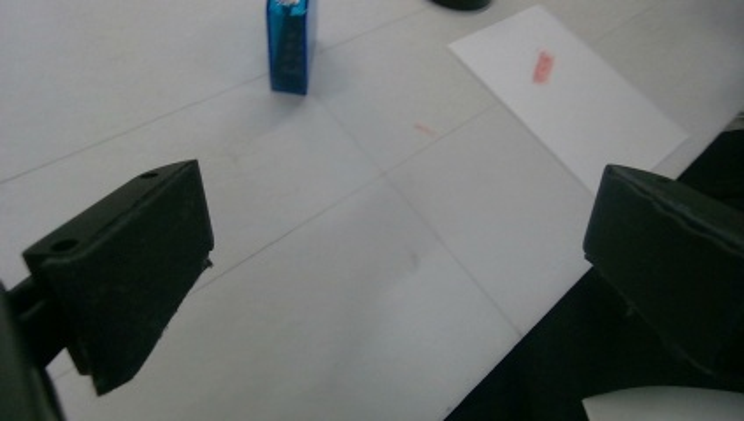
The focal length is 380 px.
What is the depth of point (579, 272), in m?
0.20
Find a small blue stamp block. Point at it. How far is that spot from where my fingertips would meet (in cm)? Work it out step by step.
Where the fingertips would meet: at (388, 194), depth ≈ 10.8 cm
Small blue stamp block: at (290, 42), depth ≈ 19.4 cm
Ahead = object depth - fingertip depth = 19.4 - 10.8 = 8.6 cm
Right of the fingertips ≈ -4.6 cm
Down from the fingertips ≈ -8.1 cm
Total distance = sqrt(ahead^2 + right^2 + down^2) = sqrt(8.6^2 + (-4.6)^2 + (-8.1)^2) = 12.7 cm
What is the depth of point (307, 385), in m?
0.16
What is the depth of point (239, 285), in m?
0.17
